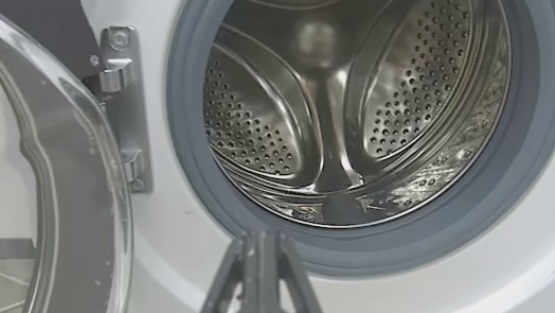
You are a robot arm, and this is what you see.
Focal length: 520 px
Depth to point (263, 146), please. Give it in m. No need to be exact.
0.86 meters
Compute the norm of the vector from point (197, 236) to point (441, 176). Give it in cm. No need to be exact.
26 centimeters
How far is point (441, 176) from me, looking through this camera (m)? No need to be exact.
0.54 meters
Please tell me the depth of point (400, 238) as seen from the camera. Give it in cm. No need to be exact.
51 centimeters
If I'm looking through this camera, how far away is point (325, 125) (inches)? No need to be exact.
34 inches
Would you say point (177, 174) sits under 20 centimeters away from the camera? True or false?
False
